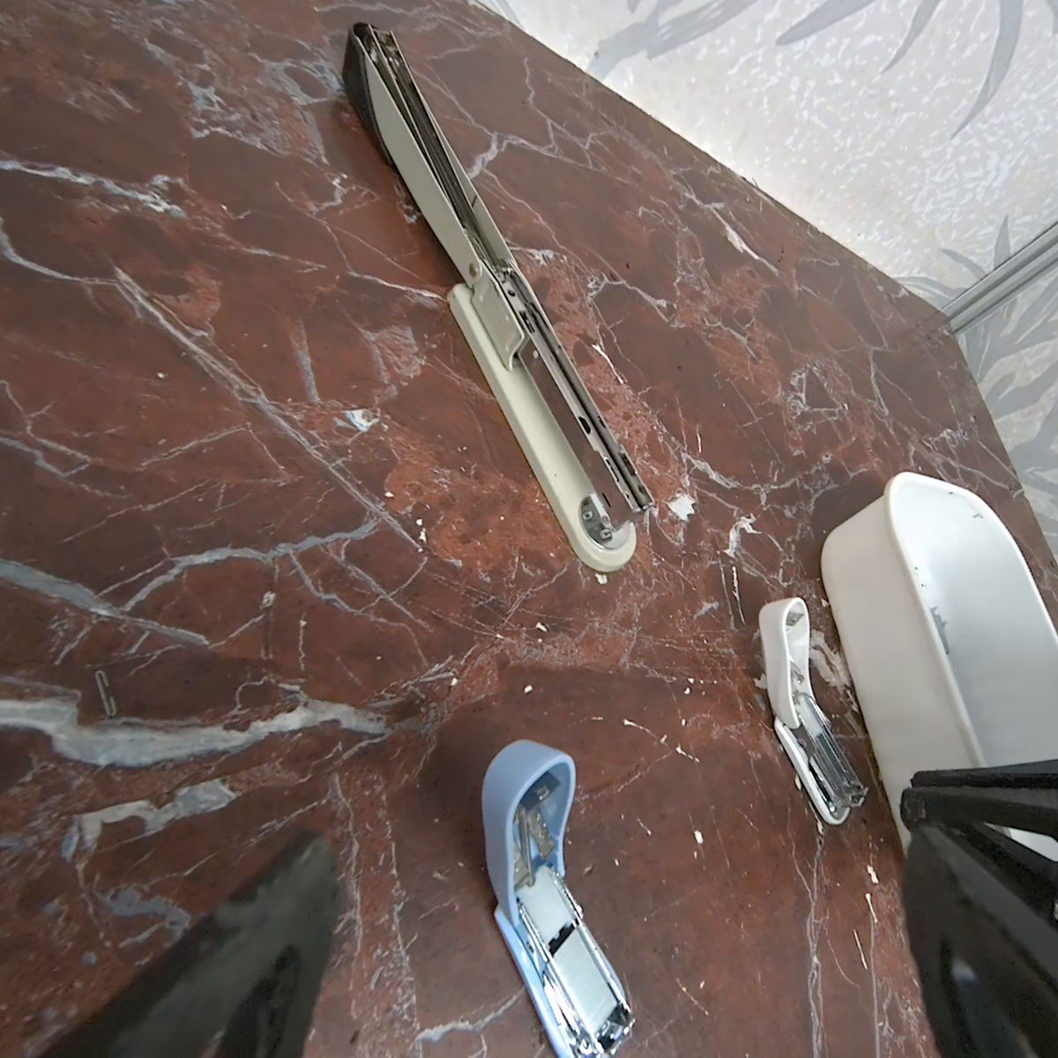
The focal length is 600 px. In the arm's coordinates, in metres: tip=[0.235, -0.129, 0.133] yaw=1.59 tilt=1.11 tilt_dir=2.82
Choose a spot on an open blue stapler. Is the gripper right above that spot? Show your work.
Open blue stapler: pixel (553, 897)
Spot straight below the gripper: (378, 892)
Error right in the image ≈ 0.054 m
Error up in the image ≈ -0.002 m
Image right, in the arm's axes = (cos(yaw), sin(yaw)) = (cos(1.59), sin(1.59)) = (-0.019, 1.000)
Image up, in the arm's axes = (-sin(yaw), cos(yaw)) = (-1.000, -0.019)
Move = error right · image right + error up · image up = 0.054 · (-0.019, 1.000) + (-0.002) · (-1.000, -0.019) = (0.001, 0.054) m
New position = tip + move = (0.235, -0.129) + (0.001, 0.054) = (0.236, -0.075) m
Length of the move = √(0.001² + 0.054²) = 0.054 m
Lined up (within 0.02 m)? 0.054 ≥ 0.02, so no
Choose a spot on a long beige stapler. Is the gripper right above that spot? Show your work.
Long beige stapler: pixel (507, 311)
Spot straight below the gripper: (378, 892)
Error right in the image ≈ 0.008 m
Error up in the image ≈ 0.222 m
Image right, in the arm's axes = (cos(yaw), sin(yaw)) = (cos(1.59), sin(1.59)) = (-0.019, 1.000)
Image up, in the arm's axes = (-sin(yaw), cos(yaw)) = (-1.000, -0.019)
Move = error right · image right + error up · image up = 0.008 · (-0.019, 1.000) + 0.222 · (-1.000, -0.019) = (-0.222, 0.004) m
New position = tip + move = (0.235, -0.129) + (-0.222, 0.004) = (0.013, -0.125) m
Length of the move = √((-0.222)² + 0.004²) = 0.222 m
Lined up (within 0.02 m)? 0.222 ≥ 0.02, so no
